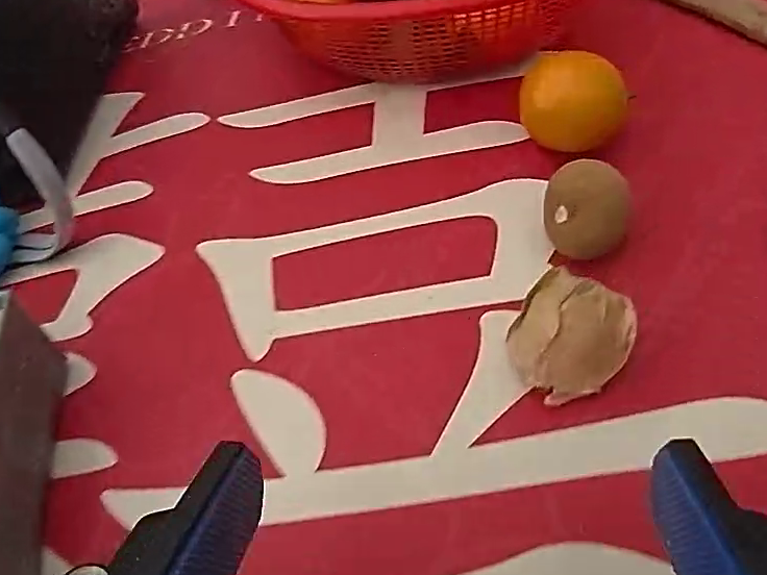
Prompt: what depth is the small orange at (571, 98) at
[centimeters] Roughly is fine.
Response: 19

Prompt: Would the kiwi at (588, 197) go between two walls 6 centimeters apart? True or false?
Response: True

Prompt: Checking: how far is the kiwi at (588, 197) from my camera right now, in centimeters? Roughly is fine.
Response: 17

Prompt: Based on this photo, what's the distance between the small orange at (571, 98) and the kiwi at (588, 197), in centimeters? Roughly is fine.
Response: 4

